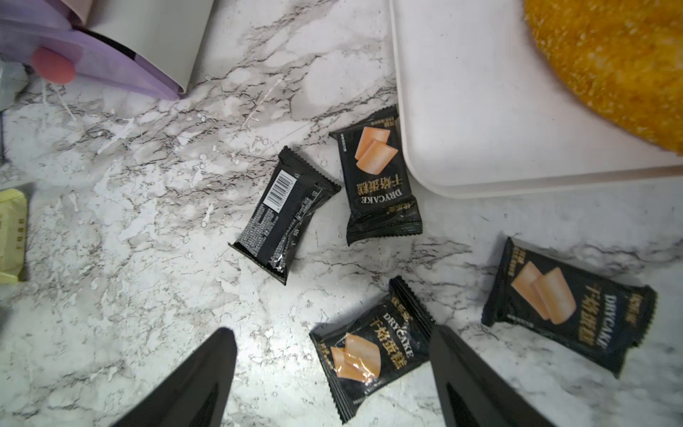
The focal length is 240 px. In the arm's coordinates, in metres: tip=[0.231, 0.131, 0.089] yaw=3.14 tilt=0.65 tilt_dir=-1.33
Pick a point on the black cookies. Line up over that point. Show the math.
Black cookies: at (291, 215)
Going straight down, the gripper lands at: (353, 300)
Error right in the picture ≈ -0.043 m
Error up in the picture ≈ 0.058 m
Picture right, in the arm's axes = (cos(yaw), sin(yaw)) = (cos(3.14), sin(3.14)) = (-1.000, 0.002)
Picture up, in the arm's axes = (-sin(yaw), cos(yaw)) = (-0.002, -1.000)
Move = error right × picture right + error up × picture up = -0.043 × (-1.000, 0.002) + 0.058 × (-0.002, -1.000) = (0.043, -0.058) m
Goal = tip + move = (0.231, 0.131) + (0.043, -0.058) = (0.274, 0.073) m
Length of the move = √(0.043² + (-0.058)²) = 0.072 m
Lined up before moving (within 0.02 m)? 0.072 ≥ 0.02, so no
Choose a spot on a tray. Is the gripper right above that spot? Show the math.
Tray: at (461, 110)
Going straight down, the gripper lands at: (353, 300)
Error right in the picture ≈ 0.081 m
Error up in the picture ≈ 0.129 m
Picture right, in the arm's axes = (cos(yaw), sin(yaw)) = (cos(3.14), sin(3.14)) = (-1.000, 0.002)
Picture up, in the arm's axes = (-sin(yaw), cos(yaw)) = (-0.002, -1.000)
Move = error right × picture right + error up × picture up = 0.081 × (-1.000, 0.002) + 0.129 × (-0.002, -1.000) = (-0.081, -0.129) m
Goal = tip + move = (0.231, 0.131) + (-0.081, -0.129) = (0.150, 0.002) m
Length of the move = √((-0.081)² + (-0.129)²) = 0.152 m
Lined up (within 0.02 m)? 0.152 ≥ 0.02, so no
